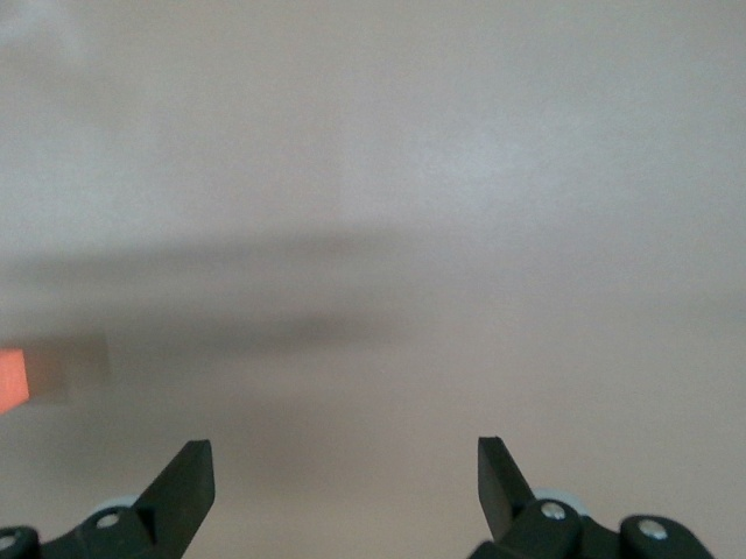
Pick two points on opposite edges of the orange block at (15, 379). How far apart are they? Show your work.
Actual size ≈ 7.1 cm
Opposite edges: (15, 348), (15, 407)
Size in the image = 407 − 348 = 59 px
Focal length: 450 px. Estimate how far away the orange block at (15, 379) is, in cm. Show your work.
Distance from the camera = focal length × actual size ÷ size in the image = 450 × 7.1 ÷ 59 = 54.2 cm
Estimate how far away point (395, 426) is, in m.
0.516
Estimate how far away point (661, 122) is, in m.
0.441
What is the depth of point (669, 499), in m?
0.508
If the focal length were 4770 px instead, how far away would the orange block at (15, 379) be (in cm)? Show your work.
Distance from the camera = focal length × actual size ÷ size in the image = 4770 × 7.1 ÷ 59 = 574.0 cm
